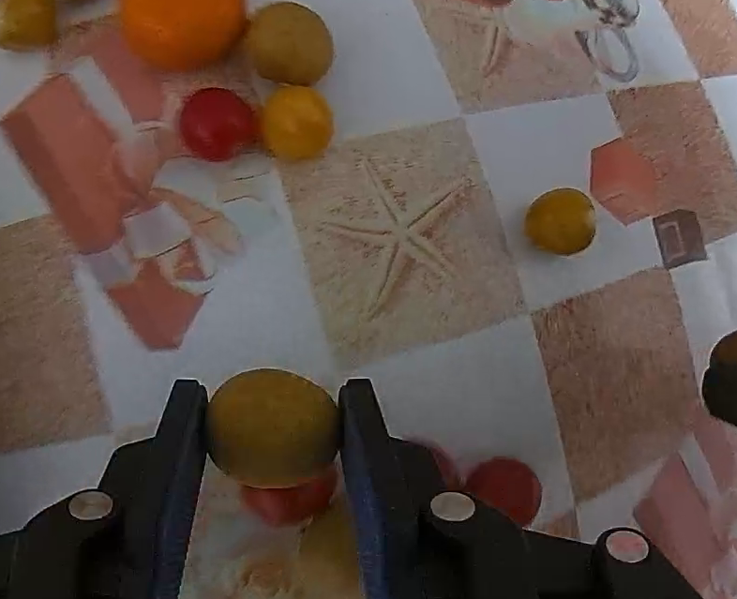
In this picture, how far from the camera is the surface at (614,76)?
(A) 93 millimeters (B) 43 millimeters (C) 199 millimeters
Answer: (C)
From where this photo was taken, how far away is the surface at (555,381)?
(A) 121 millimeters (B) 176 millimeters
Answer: (B)
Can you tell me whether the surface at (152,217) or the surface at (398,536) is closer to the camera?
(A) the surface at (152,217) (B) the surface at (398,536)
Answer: (B)
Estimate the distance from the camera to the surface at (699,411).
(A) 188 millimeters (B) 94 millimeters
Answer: (A)
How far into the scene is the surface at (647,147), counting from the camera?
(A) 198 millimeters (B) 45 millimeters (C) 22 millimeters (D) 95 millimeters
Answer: (A)
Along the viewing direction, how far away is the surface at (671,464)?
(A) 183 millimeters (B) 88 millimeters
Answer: (A)
